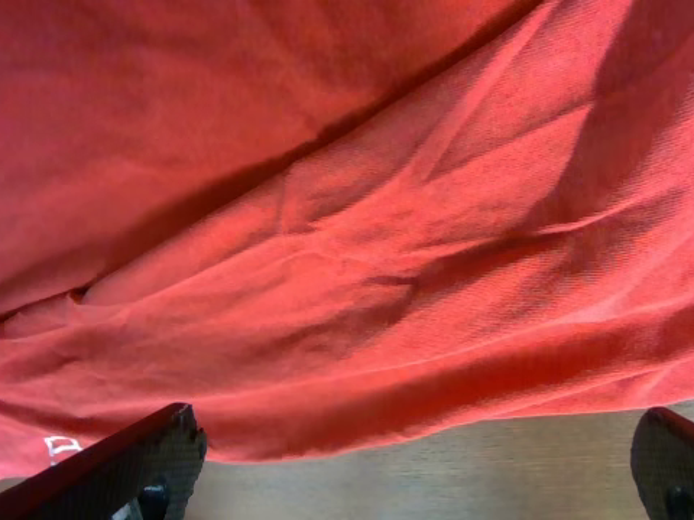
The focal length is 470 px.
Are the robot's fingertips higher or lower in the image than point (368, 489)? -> higher
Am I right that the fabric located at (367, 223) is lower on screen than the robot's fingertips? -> no
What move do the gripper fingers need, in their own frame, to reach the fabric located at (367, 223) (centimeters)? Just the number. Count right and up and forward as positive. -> -1.8, 1.1, 9.1
